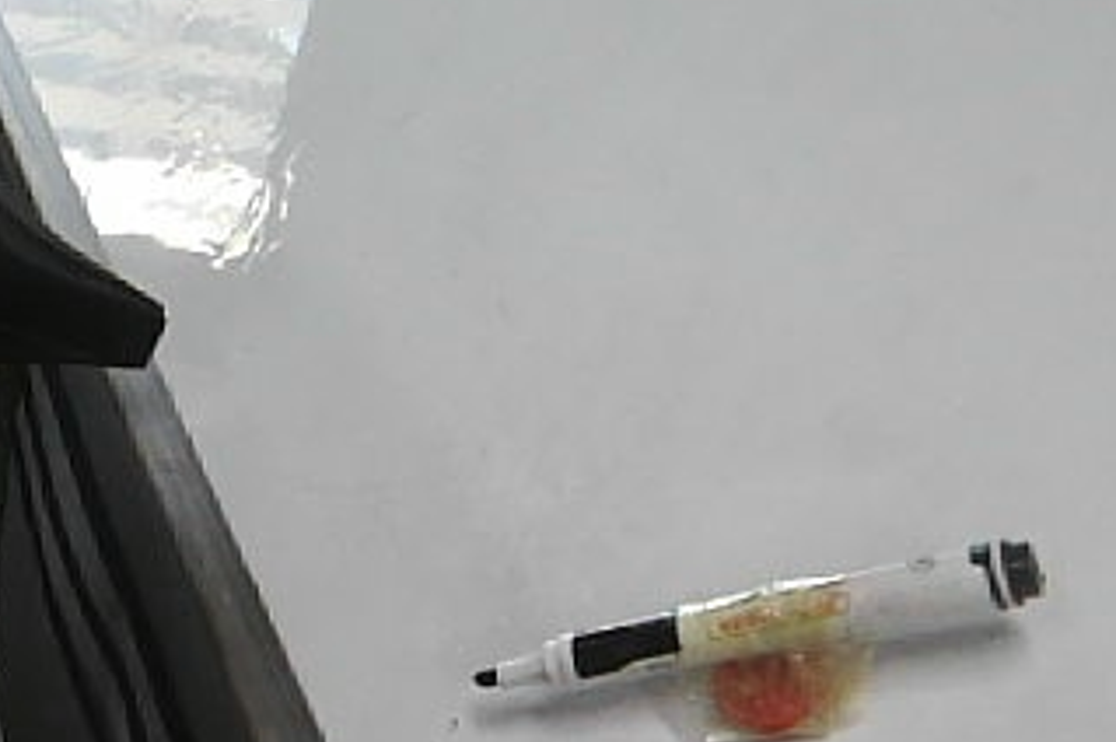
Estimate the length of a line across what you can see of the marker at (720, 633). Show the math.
True size ≈ 13.8 cm
Opposite edges: (476, 680), (1040, 573)
Size in pixels = √((1040 − 476)² + (680 − 573)²) = 574 px
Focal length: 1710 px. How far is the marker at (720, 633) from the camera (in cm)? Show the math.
Distance = focal length × true size / size in pixels = 1710 × 13.8 / 574 = 41.1 cm
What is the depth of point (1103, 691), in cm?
37.3
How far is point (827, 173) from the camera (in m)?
0.504
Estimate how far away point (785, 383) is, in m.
0.467
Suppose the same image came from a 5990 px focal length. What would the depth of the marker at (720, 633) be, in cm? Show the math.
Distance = focal length × true size / size in pixels = 5990 × 13.8 / 574 = 144.0 cm
